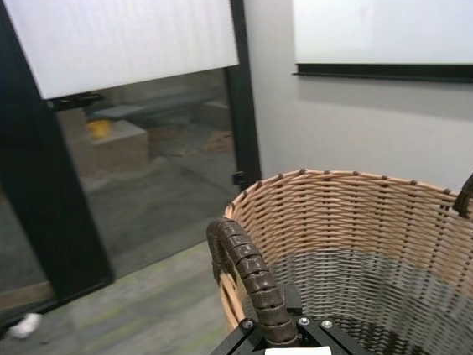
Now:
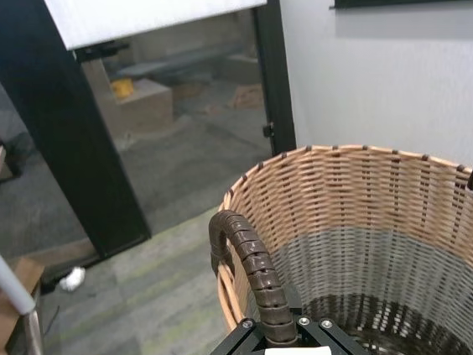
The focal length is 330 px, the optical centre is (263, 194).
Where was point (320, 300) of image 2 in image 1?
out of view
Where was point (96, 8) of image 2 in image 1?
[76, 63]
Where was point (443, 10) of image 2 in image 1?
[387, 86]
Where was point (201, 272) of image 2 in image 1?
[162, 319]
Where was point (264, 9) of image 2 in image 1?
[235, 69]
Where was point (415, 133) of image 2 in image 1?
hidden
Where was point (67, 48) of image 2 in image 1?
[43, 97]
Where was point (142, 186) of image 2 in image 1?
[108, 229]
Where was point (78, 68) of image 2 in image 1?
[52, 116]
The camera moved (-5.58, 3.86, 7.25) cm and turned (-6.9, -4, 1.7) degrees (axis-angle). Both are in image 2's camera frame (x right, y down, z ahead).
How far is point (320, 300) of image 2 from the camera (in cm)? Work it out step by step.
Same point in image 1: out of view, so can't triangulate
Depth by eye ≈ 40.5 cm
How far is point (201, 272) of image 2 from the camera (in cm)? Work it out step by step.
Same point in image 1: (162, 319)
Lens distortion: small
With the camera's turn undone = (162, 319) rotated by (6.9, 4, -1.7) degrees = (193, 276)
Parallax in x = 193 - 201 = -8 px, too small to triangulate
Depth by eye ≈ 158.9 cm
